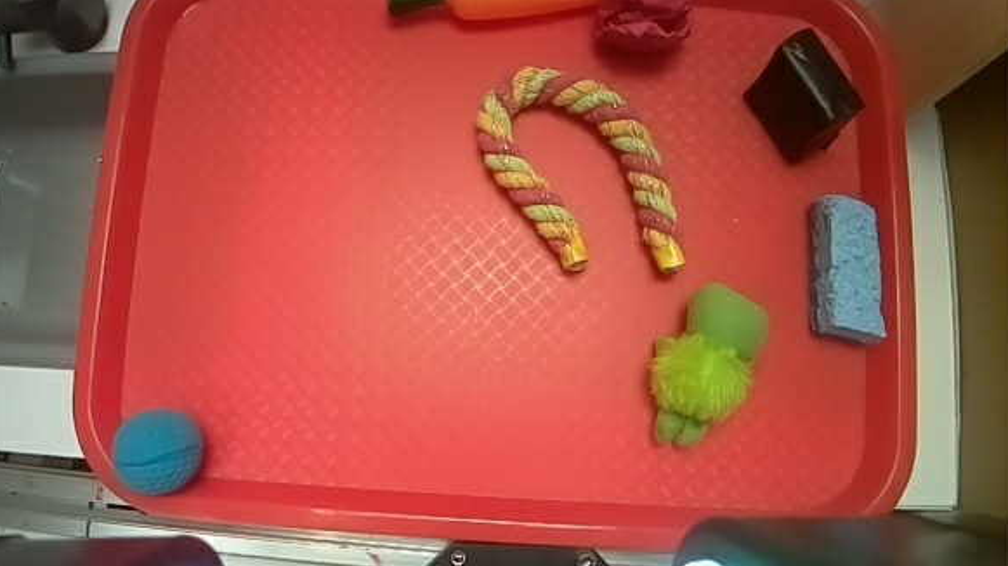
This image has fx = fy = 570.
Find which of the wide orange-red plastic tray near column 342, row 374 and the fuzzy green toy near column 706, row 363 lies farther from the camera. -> the wide orange-red plastic tray
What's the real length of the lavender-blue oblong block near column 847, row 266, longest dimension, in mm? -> around 72 mm
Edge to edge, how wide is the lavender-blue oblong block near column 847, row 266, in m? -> around 0.031 m
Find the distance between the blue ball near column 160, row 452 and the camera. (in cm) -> around 25.6 cm
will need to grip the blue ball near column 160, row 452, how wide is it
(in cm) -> around 4.0 cm
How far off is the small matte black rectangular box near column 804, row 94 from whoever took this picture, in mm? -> around 254 mm
